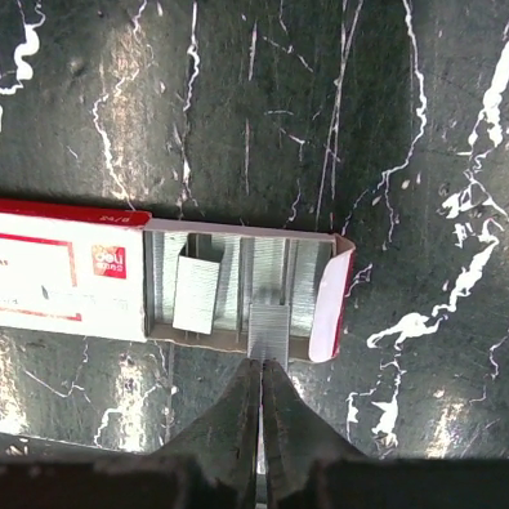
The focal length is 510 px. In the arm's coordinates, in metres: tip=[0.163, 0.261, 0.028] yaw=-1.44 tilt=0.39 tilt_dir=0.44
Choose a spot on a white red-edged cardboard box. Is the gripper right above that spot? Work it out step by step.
White red-edged cardboard box: pixel (14, 264)
Spot straight below the gripper: (264, 363)
Gap right in the picture ≈ -0.074 m
Gap up in the picture ≈ 0.030 m
Picture right, in the arm's axes = (cos(yaw), sin(yaw)) = (cos(-1.44), sin(-1.44)) = (0.130, -0.991)
Picture up, in the arm's axes = (-sin(yaw), cos(yaw)) = (0.991, 0.130)
Move = gap right × picture right + gap up × picture up = -0.074 × (0.130, -0.991) + 0.030 × (0.991, 0.130) = (0.020, 0.077) m
Target = tip + move = (0.163, 0.261) + (0.020, 0.077) = (0.183, 0.338) m
Distance to move = √(0.020² + 0.077²) = 0.080 m
Lined up (within 0.02 m)? 0.080 ≥ 0.02, so no
